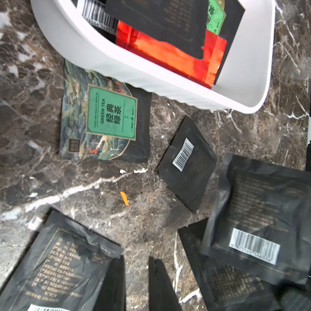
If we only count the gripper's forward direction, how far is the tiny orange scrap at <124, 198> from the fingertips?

94 millimetres

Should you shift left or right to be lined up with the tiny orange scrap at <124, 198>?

left

